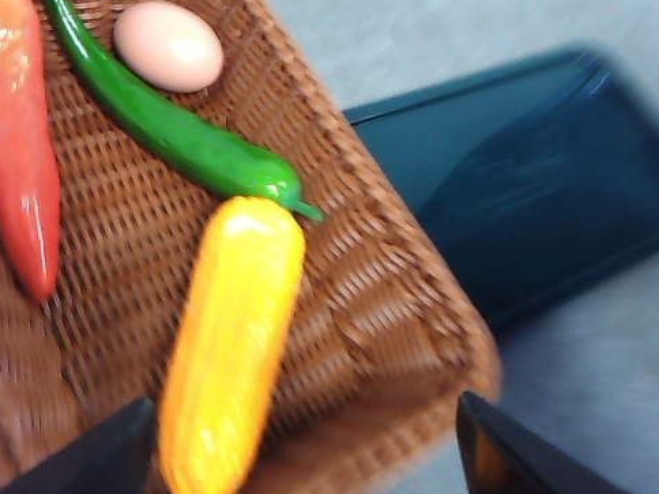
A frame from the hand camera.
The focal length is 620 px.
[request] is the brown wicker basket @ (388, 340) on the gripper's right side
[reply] yes
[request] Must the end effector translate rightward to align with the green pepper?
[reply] no
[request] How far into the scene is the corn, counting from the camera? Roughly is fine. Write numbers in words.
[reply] two hundred fifty-eight millimetres
